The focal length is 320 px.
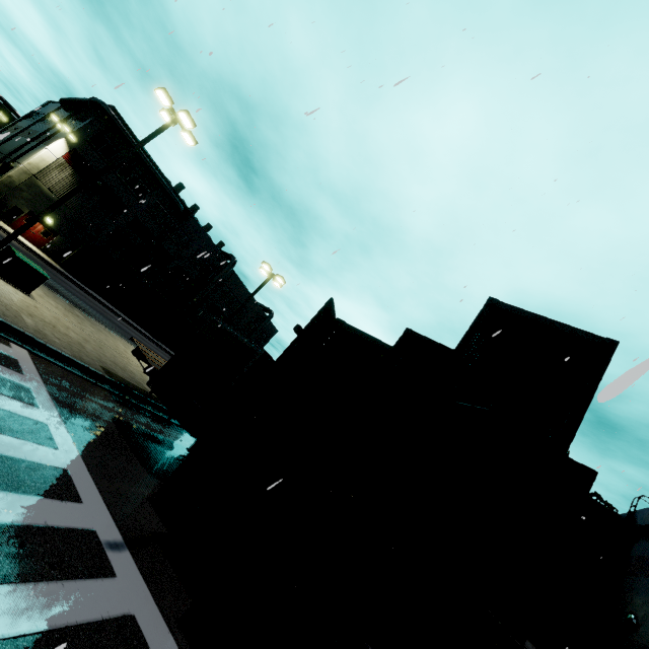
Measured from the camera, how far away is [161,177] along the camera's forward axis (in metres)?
36.7

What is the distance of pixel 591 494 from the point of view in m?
19.9

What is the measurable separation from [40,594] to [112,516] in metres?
2.09

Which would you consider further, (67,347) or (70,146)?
(70,146)

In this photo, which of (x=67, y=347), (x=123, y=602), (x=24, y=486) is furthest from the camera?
(x=67, y=347)

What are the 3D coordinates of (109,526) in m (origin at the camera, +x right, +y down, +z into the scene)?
(-3.42, 3.21, 5.15)

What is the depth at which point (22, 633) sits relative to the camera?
119 inches

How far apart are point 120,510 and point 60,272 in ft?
110

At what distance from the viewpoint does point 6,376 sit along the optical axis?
22.5 ft

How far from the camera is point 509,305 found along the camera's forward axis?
7547 millimetres

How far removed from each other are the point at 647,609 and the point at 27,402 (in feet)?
72.9

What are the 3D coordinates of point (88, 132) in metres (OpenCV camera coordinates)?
(-22.81, -18.59, 31.39)

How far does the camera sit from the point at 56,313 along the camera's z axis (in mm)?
13914

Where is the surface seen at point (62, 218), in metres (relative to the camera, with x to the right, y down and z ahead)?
(-26.41, -10.67, 32.69)

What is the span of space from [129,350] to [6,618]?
1895cm

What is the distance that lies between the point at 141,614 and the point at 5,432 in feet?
11.9

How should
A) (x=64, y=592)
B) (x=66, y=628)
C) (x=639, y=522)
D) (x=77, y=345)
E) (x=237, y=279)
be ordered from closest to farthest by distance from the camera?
1. (x=66, y=628)
2. (x=64, y=592)
3. (x=77, y=345)
4. (x=639, y=522)
5. (x=237, y=279)

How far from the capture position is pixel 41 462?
5273 mm

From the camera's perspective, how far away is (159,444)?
10.2m

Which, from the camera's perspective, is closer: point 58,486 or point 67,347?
point 58,486

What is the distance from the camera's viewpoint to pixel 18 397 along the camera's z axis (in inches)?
256

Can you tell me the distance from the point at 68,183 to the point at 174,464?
1395 inches
